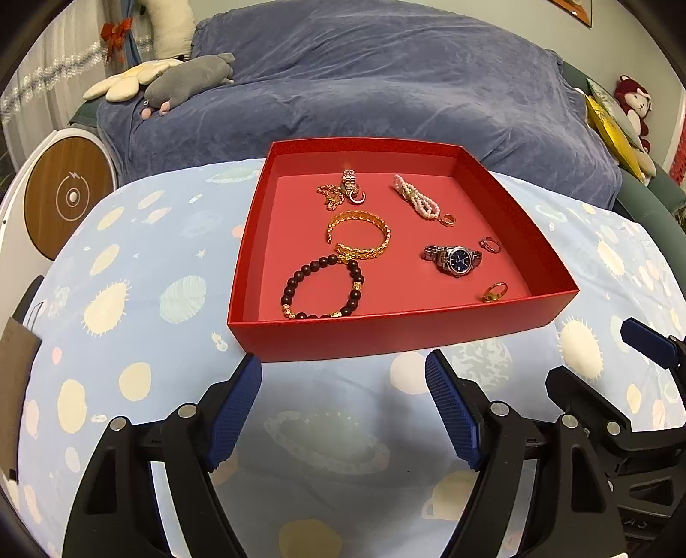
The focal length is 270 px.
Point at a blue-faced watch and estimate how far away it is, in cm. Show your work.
Location: (455, 259)
Endpoints: (446, 274), (455, 246)
Span in the image = √((455 − 446)² + (274 − 246)²) = 29 px
Physical span ≈ 2.4 cm
Depth = focal length × physical span / span in the image = 270 × 2.4 / 29 = 22.3 cm
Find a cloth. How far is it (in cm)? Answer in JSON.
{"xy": [142, 326], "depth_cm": 17.1}
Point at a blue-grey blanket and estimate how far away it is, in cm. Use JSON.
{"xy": [365, 86], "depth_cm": 68.5}
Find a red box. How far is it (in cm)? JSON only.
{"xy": [386, 333], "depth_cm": 14.3}
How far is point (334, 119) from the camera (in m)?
0.662
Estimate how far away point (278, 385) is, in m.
0.153
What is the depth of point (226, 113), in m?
0.642
